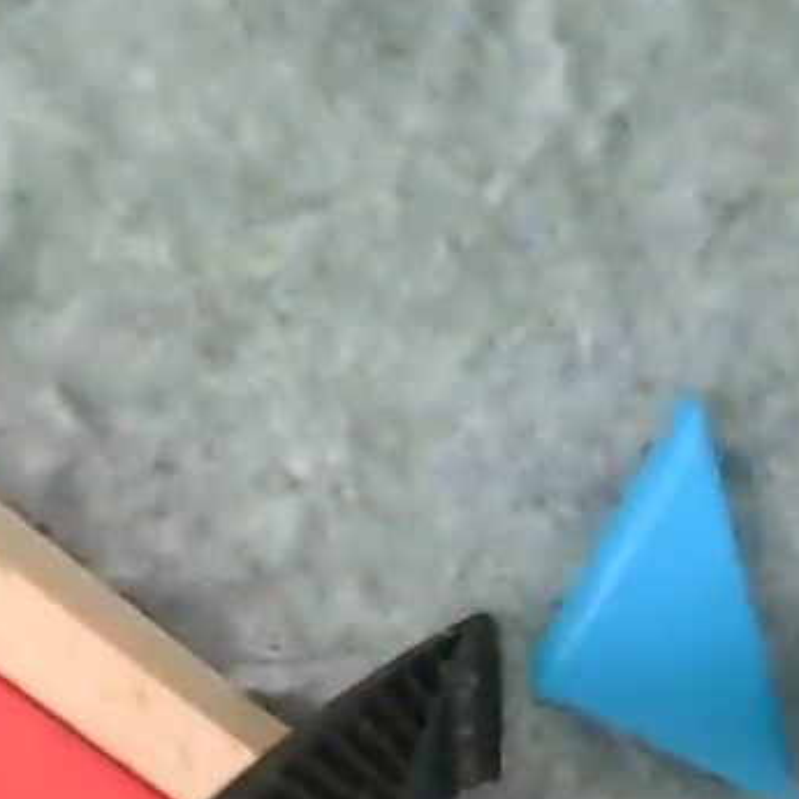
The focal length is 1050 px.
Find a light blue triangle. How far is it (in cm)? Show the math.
Pixel: (651, 649)
Edges: (536, 657), (752, 601)
Size in the image = sqrt((752 - 536)**2 + (657 - 601)**2) = 223 px
Actual size ~ 2.6 cm
Distance from the camera = focal length * actual size / size in the image = 1050 * 2.6 / 223 = 12.2 cm
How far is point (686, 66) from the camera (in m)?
0.11
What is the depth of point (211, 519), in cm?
11.6
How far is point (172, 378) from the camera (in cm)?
11.3
